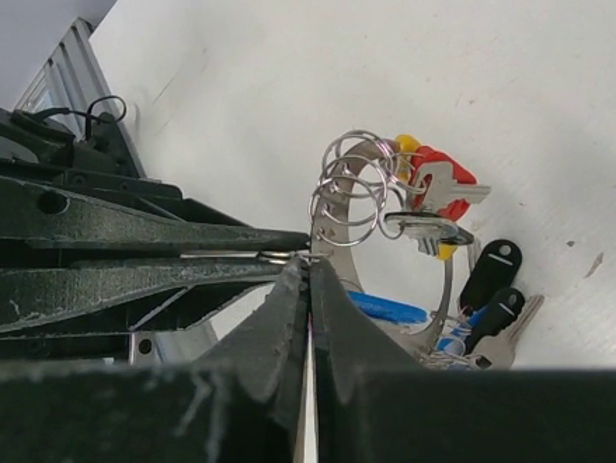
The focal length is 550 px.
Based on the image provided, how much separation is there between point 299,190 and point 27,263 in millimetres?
259

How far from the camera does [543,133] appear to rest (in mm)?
310

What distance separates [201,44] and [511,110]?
1.094 feet

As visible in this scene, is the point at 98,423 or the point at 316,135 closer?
the point at 98,423

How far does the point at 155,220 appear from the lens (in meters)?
0.17

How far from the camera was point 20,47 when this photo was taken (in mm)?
717

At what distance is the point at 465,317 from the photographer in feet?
1.01

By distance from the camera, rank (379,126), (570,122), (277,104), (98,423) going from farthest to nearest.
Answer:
(277,104) → (379,126) → (570,122) → (98,423)

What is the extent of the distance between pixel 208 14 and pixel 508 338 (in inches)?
16.90

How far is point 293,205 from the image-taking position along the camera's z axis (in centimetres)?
41.2

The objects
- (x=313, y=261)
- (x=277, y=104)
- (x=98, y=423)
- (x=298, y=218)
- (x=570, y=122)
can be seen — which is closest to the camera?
(x=98, y=423)

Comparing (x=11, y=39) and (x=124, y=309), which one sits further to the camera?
(x=11, y=39)

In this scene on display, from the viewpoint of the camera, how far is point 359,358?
3.24 inches

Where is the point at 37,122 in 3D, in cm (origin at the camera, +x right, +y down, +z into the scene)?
(-22.7, -9.1, 45.5)

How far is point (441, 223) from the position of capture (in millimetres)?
197

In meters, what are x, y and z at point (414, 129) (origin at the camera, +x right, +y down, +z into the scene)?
(0.072, -0.069, 0.364)

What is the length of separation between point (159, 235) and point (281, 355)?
9.8 cm

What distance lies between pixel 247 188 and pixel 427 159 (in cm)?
26.4

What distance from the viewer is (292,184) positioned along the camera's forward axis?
1.372 feet

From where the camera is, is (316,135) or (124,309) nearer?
(124,309)

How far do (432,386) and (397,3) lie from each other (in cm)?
41.2

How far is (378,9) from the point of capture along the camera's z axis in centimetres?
41.0

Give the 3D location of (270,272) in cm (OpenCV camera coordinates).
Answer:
(-1.2, 1.3, 17.0)
